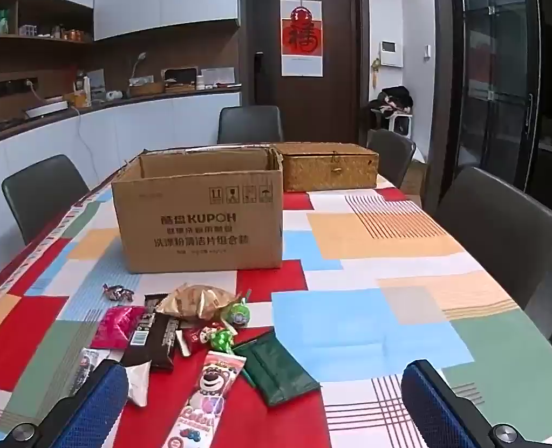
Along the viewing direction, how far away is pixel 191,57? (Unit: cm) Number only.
222.9
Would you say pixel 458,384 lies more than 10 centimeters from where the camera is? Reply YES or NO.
YES
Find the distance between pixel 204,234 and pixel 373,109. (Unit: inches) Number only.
90.0
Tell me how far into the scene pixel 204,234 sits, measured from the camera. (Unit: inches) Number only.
17.8
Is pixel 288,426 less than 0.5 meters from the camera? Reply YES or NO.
YES
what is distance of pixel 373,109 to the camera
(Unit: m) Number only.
2.376
